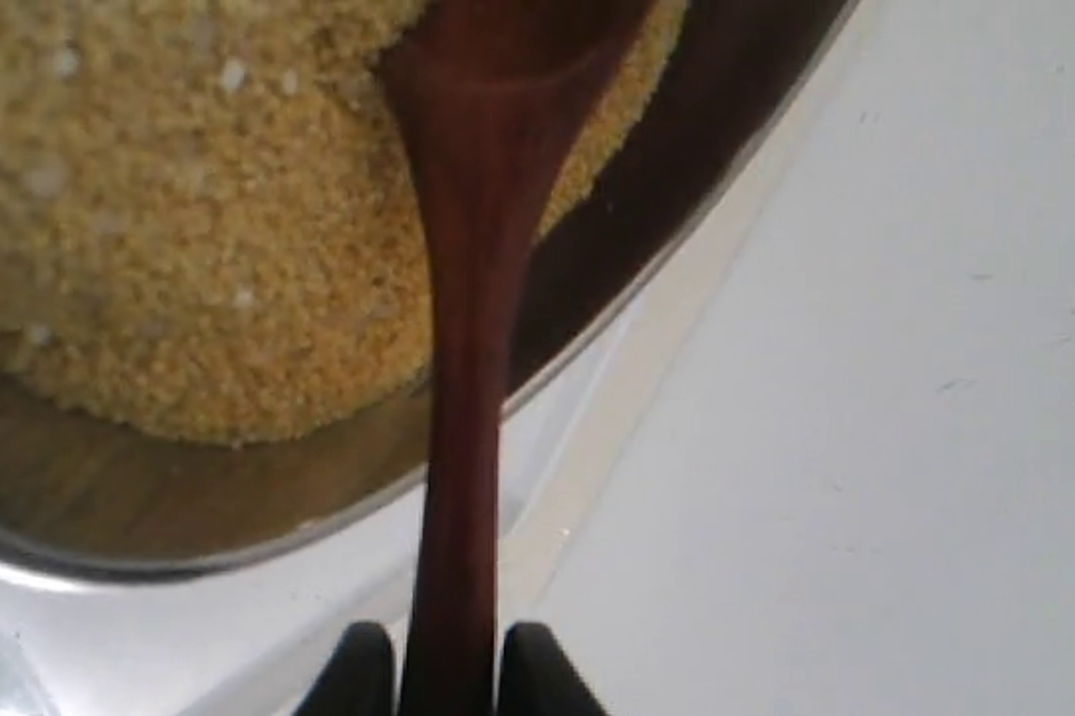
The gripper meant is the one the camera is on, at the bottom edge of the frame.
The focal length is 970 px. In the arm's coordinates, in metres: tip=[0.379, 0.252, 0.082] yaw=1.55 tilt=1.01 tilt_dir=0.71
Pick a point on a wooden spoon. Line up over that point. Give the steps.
Wooden spoon: at (498, 80)
Spot straight below the gripper: (9, 275)
Error right in the picture: about 0.046 m
Error up in the picture: about 0.043 m
Picture right, in the arm's axes = (cos(yaw), sin(yaw)) = (cos(1.55), sin(1.55)) = (0.021, 1.000)
Picture up, in the arm's axes = (-sin(yaw), cos(yaw)) = (-1.000, 0.021)
Move = error right * picture right + error up * picture up = 0.046 * (0.021, 1.000) + 0.043 * (-1.000, 0.021) = (-0.042, 0.047) m
New position = tip + move = (0.379, 0.252) + (-0.042, 0.047) = (0.337, 0.299) m
Distance to move = sqrt((-0.042)^2 + 0.047^2) = 0.063 m
Lined up to begin with (within 0.02 m)? 0.063 >= 0.02, so no
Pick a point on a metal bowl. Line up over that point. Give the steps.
Metal bowl: at (26, 486)
Spot straight below the gripper: (9, 275)
Error right in the picture: about -0.021 m
Error up in the picture: about 0.041 m, ignoring height (the point only appears below the landing spot because of the viewpoint)
Picture right, in the arm's axes = (cos(yaw), sin(yaw)) = (cos(1.55), sin(1.55)) = (0.021, 1.000)
Picture up, in the arm's axes = (-sin(yaw), cos(yaw)) = (-1.000, 0.021)
Move = error right * picture right + error up * picture up = -0.021 * (0.021, 1.000) + 0.041 * (-1.000, 0.021) = (-0.041, -0.020) m
New position = tip + move = (0.379, 0.252) + (-0.041, -0.020) = (0.338, 0.232) m
Distance to move = sqrt((-0.041)^2 + (-0.020)^2) = 0.046 m
Lined up to begin with (within 0.02 m)? 0.046 >= 0.02, so no
